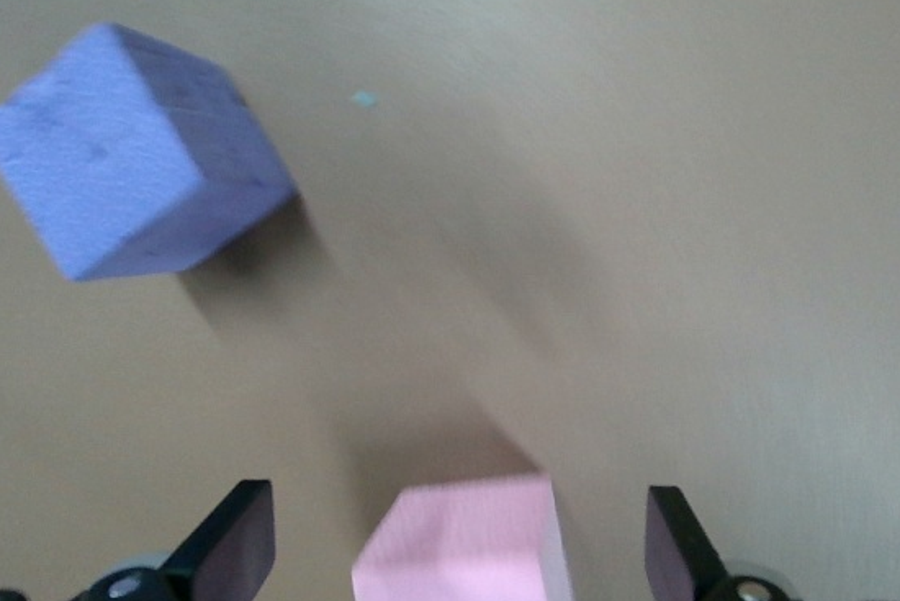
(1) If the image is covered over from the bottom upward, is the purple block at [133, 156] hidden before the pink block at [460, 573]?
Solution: no
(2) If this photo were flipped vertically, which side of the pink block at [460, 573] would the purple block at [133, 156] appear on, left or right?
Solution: left
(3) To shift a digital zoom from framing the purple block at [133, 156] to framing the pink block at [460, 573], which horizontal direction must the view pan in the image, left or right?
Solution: right
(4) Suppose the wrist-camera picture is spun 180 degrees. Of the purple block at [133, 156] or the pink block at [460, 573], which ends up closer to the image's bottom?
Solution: the purple block
